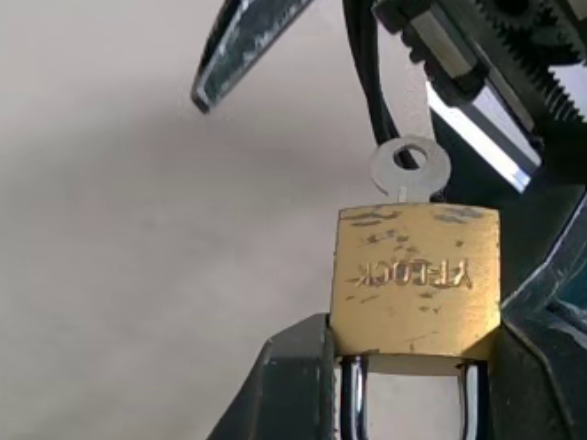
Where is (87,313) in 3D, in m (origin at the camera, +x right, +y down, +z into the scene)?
(-0.056, 0.026, 0.193)

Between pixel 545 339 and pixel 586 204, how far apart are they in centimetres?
6.5

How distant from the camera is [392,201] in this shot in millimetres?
110

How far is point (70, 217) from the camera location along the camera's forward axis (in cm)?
21.2

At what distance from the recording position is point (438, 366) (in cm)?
9.4

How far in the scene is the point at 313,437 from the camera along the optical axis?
0.223 ft

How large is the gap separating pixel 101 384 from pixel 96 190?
2.71 inches

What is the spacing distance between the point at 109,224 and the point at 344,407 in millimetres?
147

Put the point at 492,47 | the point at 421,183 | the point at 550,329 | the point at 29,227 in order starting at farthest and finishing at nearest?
the point at 29,227, the point at 492,47, the point at 421,183, the point at 550,329

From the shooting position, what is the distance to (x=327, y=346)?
0.291 feet

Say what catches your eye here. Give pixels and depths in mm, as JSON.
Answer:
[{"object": "key", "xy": [405, 165], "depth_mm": 116}, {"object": "brass padlock", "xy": [415, 275], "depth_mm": 96}]

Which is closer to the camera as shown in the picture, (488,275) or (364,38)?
(488,275)

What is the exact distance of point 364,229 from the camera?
10.1cm

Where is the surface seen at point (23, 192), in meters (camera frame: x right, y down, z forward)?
(-0.077, -0.007, 0.208)

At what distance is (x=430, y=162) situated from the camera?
0.378 feet

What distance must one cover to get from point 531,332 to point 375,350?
2.0 cm

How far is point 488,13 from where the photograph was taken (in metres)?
0.151
